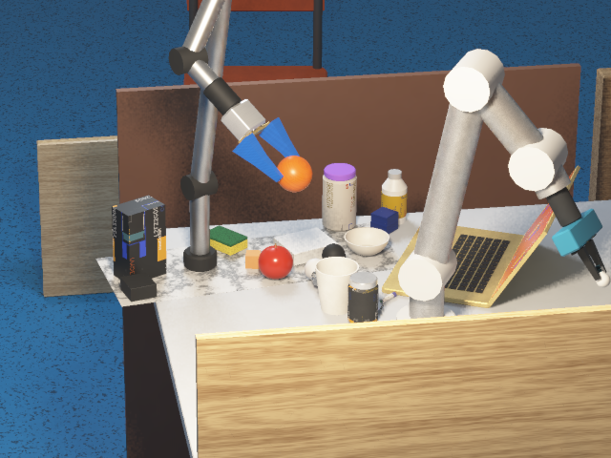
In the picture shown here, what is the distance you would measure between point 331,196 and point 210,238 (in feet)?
0.93

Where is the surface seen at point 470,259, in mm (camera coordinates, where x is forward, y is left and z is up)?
(5178, -354, -65)

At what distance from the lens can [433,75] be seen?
567.1 centimetres

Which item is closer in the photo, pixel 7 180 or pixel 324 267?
pixel 324 267

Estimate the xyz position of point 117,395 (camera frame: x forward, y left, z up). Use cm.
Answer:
(651.6, 50.7, -45.1)

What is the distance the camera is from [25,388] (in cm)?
654.5

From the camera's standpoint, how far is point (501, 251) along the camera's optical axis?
5215mm

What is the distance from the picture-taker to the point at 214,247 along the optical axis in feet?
17.18

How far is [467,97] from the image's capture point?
15.113ft

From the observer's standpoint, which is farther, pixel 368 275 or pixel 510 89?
pixel 510 89

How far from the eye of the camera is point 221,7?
15.745 feet

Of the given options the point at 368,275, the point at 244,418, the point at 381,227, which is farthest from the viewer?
the point at 381,227

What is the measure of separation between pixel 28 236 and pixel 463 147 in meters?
2.97

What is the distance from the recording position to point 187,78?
735.5cm

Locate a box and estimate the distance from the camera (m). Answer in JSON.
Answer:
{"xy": [305, 244], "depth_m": 5.200}

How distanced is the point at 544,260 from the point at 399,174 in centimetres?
38.2

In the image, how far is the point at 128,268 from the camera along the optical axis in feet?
16.62

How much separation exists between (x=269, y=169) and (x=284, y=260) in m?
0.39
